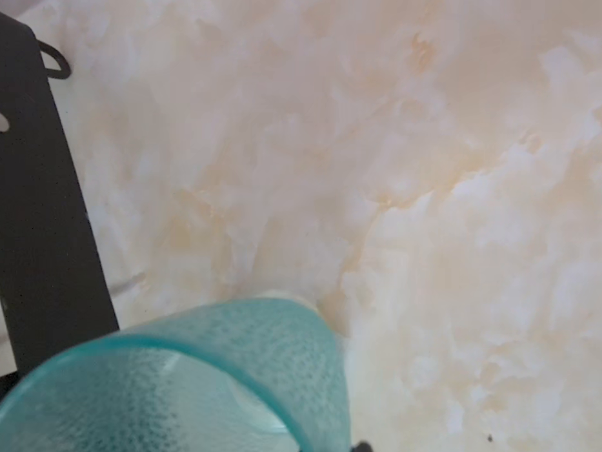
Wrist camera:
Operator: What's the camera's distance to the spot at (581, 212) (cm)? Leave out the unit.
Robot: 16.5
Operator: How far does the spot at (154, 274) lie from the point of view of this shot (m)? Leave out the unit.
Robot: 0.221
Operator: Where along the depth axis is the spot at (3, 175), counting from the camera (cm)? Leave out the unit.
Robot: 17.3
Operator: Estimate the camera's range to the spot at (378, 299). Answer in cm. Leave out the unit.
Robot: 18.9
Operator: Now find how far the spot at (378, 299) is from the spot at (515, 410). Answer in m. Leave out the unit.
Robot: 0.070
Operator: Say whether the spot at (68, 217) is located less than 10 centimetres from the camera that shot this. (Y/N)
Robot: N
